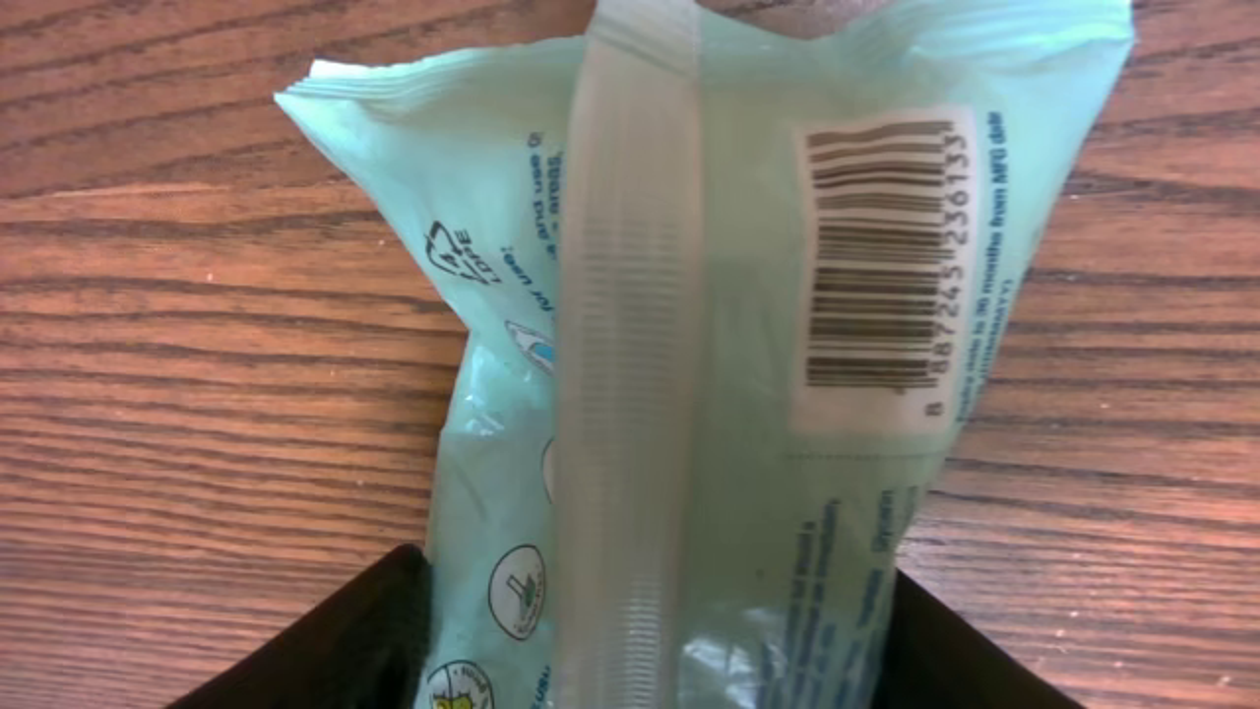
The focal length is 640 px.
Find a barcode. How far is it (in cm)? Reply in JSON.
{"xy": [890, 170], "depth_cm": 6.2}
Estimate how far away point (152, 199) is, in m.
0.10
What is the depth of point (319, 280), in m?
0.10
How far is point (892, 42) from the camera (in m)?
0.07
